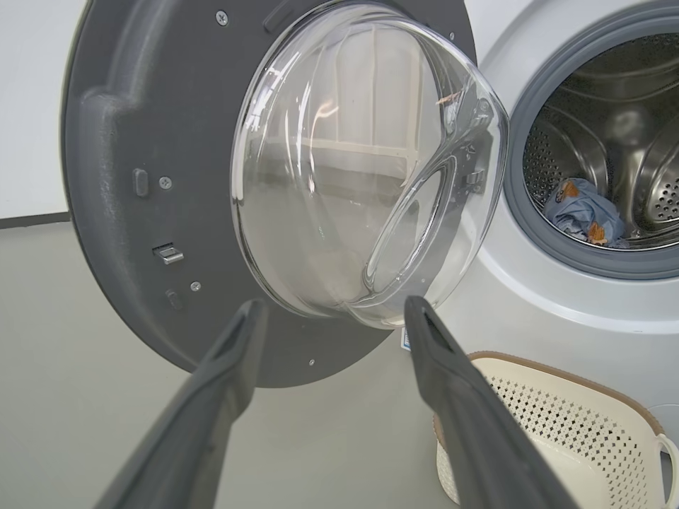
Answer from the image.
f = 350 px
I want to know how far the cream basket at x=601, y=424 is from the camera. (in cm)
=> 50.1
How far does point x=198, y=249 lie from the point of view of this shot? (in cm)
=> 22.7
Seen from the camera, which is farther off, point x=146, y=100 or point x=580, y=220?
=> point x=580, y=220
What's the range from the camera to point x=537, y=295? (in cm)
=> 53.3
What is the depth separation between point x=278, y=191 and point x=594, y=297, the farther of the two? (in cm)
=> 24.3
